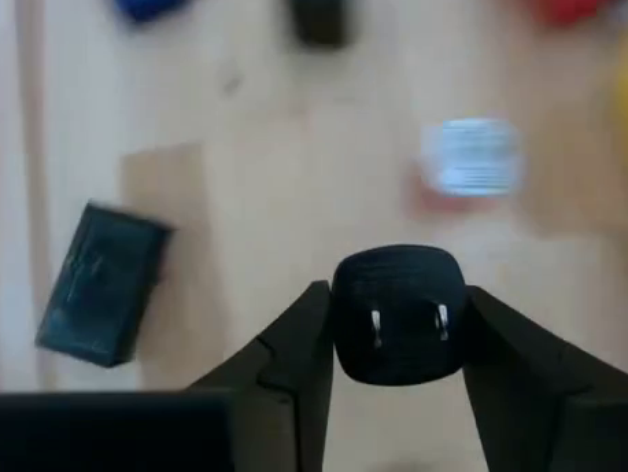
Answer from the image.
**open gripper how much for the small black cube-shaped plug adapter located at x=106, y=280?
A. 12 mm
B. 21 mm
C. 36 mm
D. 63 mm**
C

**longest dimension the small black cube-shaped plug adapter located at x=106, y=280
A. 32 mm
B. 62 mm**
B

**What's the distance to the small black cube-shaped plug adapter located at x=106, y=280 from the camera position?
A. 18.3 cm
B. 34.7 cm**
A

